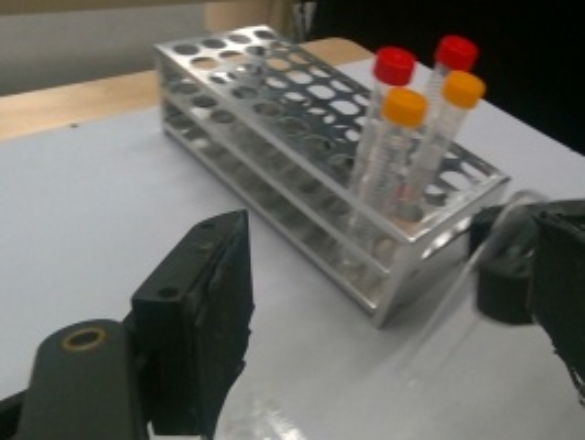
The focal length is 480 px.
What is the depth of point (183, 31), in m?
2.237
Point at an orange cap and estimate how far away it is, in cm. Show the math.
Location: (405, 102)
Edge pixels: (383, 107), (425, 107)
Span in the image = 425 − 383 = 42 px
Real span ≈ 1.9 cm
Depth = focal length × real span / span in the image = 480 × 1.9 / 42 = 21.7 cm
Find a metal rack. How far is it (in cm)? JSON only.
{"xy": [262, 111], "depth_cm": 30.0}
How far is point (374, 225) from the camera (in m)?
0.254
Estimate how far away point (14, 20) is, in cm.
202.5
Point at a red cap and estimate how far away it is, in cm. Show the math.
Location: (392, 71)
Edge pixels: (374, 66), (412, 66)
Span in the image = 412 − 374 = 38 px
Real span ≈ 1.9 cm
Depth = focal length × real span / span in the image = 480 × 1.9 / 38 = 24.0 cm
